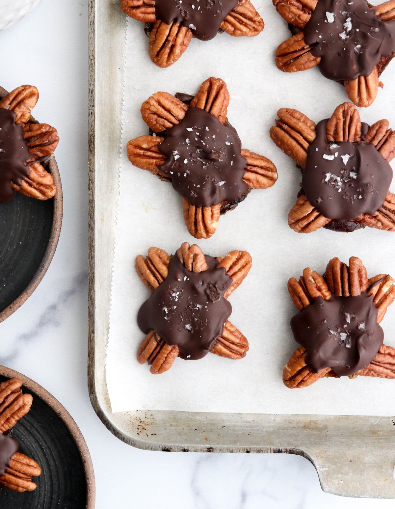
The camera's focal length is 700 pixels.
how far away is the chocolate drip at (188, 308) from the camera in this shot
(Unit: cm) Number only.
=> 31.0
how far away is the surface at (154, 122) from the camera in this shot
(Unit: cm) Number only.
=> 30.7
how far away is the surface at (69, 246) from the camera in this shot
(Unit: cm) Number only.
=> 32.9
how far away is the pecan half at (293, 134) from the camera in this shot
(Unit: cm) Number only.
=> 31.2
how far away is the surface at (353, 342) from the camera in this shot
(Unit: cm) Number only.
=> 31.1
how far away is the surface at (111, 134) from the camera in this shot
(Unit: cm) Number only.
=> 31.6
